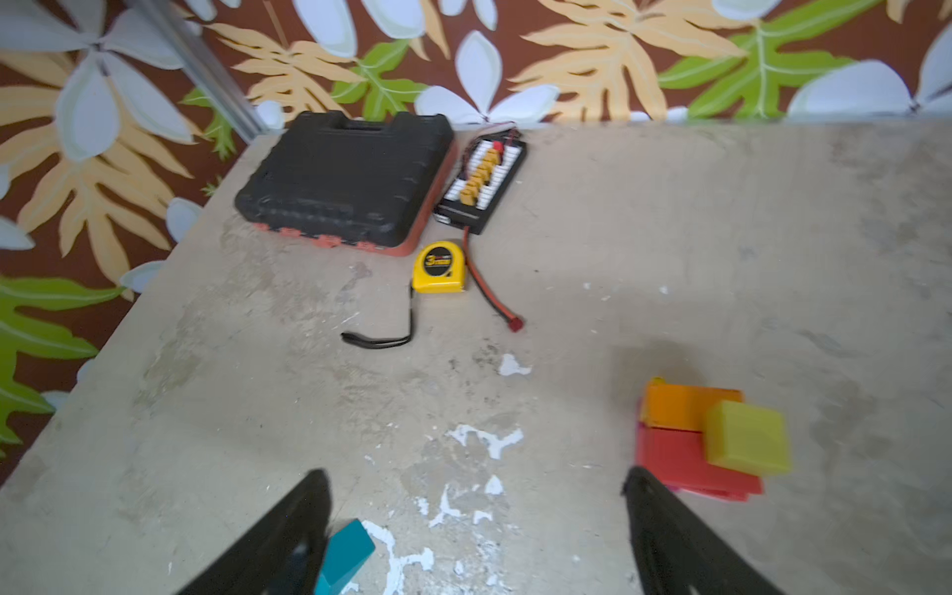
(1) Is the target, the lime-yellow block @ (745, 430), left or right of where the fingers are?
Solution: right
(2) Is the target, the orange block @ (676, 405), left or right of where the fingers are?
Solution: right
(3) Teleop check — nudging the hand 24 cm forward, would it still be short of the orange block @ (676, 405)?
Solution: no
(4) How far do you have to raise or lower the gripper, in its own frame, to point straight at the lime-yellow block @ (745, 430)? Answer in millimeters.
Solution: 57 mm down.
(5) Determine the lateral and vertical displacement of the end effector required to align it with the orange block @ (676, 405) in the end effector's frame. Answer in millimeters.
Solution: 137 mm right and 75 mm down.
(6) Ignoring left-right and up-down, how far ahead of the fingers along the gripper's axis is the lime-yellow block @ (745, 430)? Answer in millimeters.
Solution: Roughly 70 mm.
